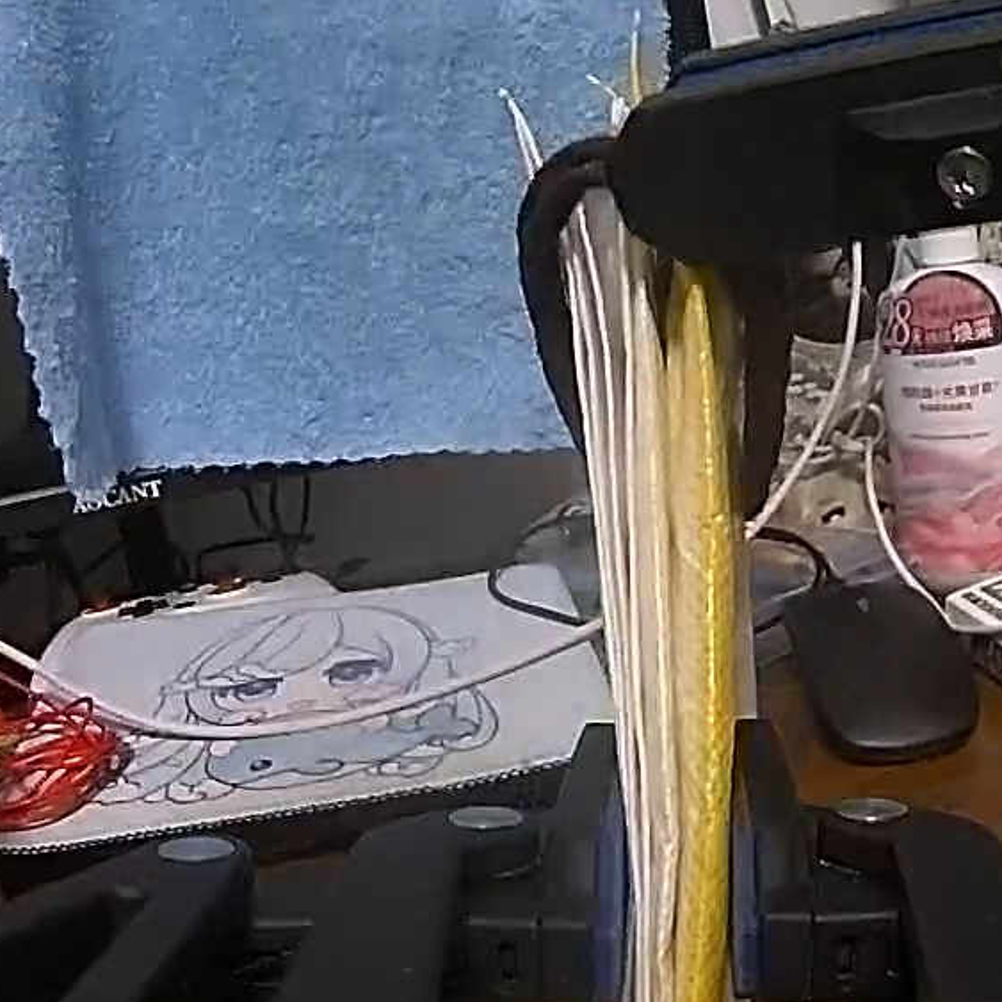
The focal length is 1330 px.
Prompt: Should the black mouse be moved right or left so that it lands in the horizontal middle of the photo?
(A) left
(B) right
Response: A

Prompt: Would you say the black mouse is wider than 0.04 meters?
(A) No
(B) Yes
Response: B

